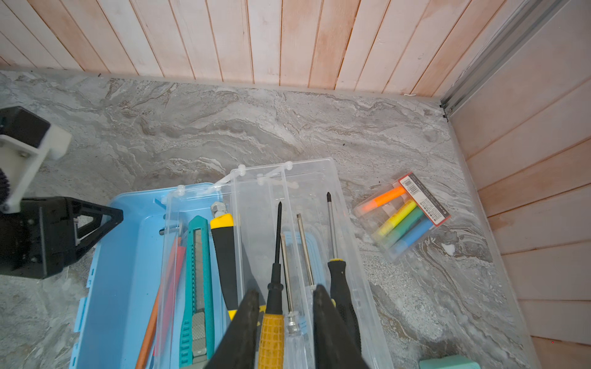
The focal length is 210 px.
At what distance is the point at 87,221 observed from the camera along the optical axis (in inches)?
10.74

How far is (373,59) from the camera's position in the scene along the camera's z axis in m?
0.448

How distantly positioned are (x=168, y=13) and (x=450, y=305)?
67.9 centimetres

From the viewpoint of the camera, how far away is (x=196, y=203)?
0.936 feet

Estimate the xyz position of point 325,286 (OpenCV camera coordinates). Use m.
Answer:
(0.065, 0.145, 0.303)

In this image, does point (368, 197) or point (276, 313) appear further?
point (368, 197)

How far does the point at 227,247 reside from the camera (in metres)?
0.245

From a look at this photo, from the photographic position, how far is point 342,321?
0.072 m

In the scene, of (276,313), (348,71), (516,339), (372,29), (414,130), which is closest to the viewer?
(276,313)

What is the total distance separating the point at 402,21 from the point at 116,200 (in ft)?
1.831

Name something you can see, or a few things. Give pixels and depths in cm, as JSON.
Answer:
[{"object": "teal cutter", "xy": [198, 271], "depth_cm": 24.1}, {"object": "yellow-handled screwdriver", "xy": [271, 335], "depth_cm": 17.8}, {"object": "yellow-black utility knife", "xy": [224, 255], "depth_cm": 24.1}]

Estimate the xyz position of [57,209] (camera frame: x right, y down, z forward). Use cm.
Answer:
(-21.6, 2.5, 19.9)

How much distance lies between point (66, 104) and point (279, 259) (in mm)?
565

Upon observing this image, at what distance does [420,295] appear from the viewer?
0.311 metres

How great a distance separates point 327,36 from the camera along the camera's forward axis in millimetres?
418

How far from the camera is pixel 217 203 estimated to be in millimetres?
276

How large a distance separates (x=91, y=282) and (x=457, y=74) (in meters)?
0.737

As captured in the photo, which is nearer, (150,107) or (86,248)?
(86,248)
